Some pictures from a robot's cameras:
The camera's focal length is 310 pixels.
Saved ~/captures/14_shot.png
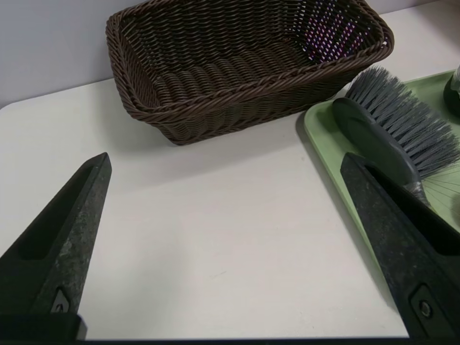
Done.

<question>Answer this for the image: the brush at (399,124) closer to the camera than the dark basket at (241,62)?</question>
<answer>Yes.</answer>
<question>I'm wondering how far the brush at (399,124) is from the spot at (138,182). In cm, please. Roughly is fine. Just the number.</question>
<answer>30</answer>
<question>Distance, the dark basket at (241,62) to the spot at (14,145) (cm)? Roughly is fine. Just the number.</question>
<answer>35</answer>
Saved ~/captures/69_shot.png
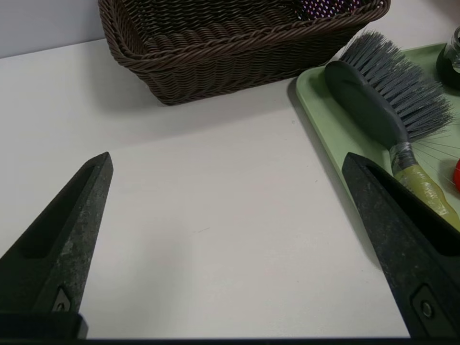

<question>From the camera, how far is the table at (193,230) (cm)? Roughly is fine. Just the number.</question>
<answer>30</answer>
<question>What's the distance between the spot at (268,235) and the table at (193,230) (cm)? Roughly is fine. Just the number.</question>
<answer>7</answer>
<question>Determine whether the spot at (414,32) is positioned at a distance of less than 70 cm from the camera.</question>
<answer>Yes.</answer>
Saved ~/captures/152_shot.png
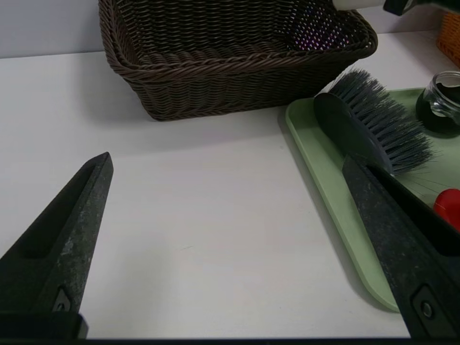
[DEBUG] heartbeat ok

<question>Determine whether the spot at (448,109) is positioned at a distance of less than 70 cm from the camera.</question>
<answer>Yes.</answer>
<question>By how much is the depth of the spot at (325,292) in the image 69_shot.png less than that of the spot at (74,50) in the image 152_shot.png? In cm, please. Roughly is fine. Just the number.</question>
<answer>17</answer>
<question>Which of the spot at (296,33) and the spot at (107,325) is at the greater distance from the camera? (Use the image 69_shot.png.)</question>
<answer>spot at (296,33)</answer>
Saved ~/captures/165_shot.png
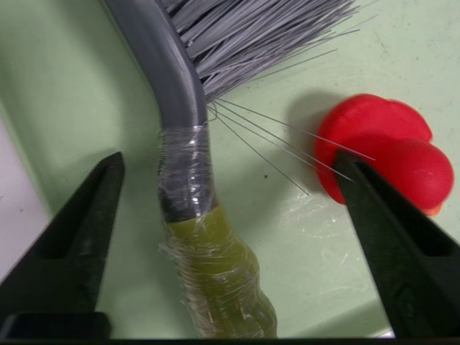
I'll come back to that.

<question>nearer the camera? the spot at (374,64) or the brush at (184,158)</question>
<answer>brush at (184,158)</answer>
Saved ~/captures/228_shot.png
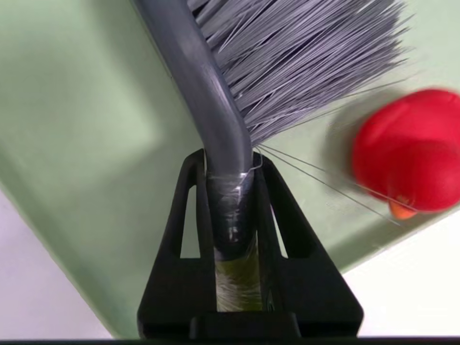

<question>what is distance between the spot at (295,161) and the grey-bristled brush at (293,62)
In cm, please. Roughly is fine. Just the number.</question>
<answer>5</answer>
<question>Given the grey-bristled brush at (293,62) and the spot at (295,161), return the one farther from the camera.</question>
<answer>spot at (295,161)</answer>
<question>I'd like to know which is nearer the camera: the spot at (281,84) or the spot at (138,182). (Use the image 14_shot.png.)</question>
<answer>spot at (281,84)</answer>
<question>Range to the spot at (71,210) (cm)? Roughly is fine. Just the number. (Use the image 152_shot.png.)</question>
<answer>8</answer>
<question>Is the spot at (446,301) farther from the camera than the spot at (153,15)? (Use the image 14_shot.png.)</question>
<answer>No.</answer>
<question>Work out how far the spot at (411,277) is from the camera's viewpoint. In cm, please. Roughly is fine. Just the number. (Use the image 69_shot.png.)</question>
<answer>9</answer>
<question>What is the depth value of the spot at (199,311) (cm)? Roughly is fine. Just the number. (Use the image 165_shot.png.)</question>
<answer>10</answer>
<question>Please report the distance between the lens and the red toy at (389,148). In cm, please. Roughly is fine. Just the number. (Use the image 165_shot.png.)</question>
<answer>13</answer>
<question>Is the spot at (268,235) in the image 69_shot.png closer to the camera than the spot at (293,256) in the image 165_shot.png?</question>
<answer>No.</answer>
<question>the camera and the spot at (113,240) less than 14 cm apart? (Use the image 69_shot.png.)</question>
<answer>No.</answer>
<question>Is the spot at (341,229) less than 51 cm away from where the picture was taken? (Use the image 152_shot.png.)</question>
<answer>Yes.</answer>
